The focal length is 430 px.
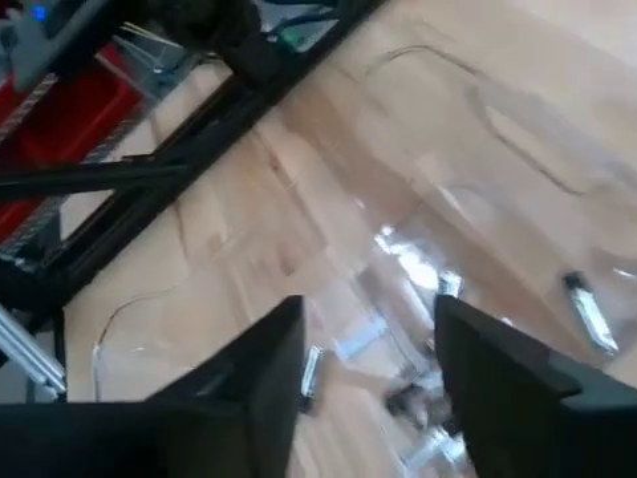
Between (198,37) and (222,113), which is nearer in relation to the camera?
(198,37)

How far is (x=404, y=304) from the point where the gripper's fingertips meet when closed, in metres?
0.174

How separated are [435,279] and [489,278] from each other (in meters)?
0.033

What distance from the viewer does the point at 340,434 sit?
0.265 m

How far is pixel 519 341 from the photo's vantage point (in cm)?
7.5

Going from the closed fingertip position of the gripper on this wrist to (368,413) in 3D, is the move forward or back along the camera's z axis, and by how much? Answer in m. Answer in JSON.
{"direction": "forward", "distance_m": 0.152}

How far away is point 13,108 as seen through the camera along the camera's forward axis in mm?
1917

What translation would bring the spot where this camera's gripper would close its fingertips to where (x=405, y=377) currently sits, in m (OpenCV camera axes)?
(0.039, 0.064, 0.148)

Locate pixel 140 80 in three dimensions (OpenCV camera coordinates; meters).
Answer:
(-0.912, -0.811, 2.217)

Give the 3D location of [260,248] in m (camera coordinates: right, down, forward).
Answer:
(-0.049, 0.009, 0.370)

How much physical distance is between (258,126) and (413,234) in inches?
9.00

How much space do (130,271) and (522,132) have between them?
0.399m

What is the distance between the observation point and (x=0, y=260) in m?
0.465

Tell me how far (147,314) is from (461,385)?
0.389 meters

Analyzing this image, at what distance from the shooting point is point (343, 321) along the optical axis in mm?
296

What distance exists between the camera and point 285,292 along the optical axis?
0.335 m

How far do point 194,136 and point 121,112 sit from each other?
73.96 inches

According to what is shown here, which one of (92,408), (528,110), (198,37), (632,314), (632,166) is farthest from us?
(198,37)

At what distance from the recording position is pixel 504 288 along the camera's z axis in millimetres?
245

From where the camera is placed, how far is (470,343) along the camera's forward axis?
81mm

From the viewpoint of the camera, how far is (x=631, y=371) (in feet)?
0.650

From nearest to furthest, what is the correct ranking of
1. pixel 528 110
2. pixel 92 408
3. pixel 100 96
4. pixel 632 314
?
pixel 92 408 < pixel 632 314 < pixel 528 110 < pixel 100 96

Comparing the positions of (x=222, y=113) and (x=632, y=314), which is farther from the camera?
(x=222, y=113)

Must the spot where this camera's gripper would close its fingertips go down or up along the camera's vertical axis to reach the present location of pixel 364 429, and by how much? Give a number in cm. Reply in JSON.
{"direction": "down", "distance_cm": 9.6}

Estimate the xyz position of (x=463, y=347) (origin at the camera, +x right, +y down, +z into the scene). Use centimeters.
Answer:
(2.9, 2.1, 8.4)

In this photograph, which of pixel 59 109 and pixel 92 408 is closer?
pixel 92 408

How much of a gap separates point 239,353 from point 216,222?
1.178ft
